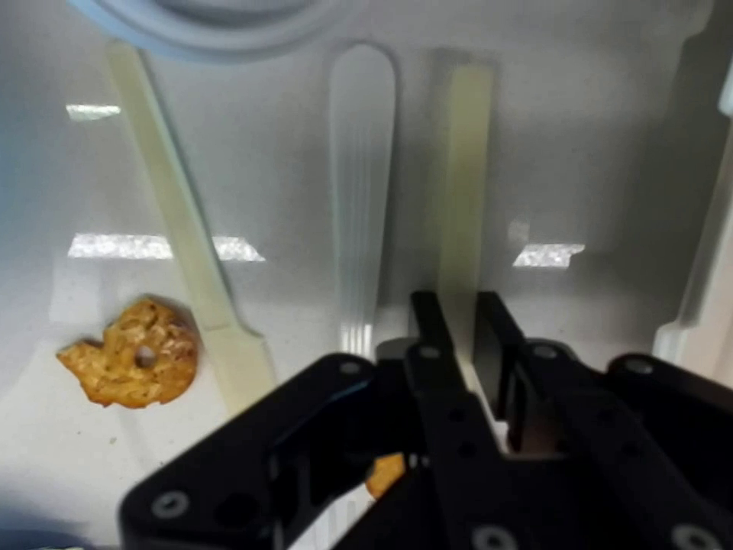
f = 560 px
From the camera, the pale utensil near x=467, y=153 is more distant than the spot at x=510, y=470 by 2.7 inches.
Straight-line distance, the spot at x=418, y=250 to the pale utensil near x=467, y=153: 1.2 inches.
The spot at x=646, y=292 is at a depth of 7.0 inches.
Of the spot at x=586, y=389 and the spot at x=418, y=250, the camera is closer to the spot at x=586, y=389.
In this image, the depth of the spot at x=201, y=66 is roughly 5.6 inches.
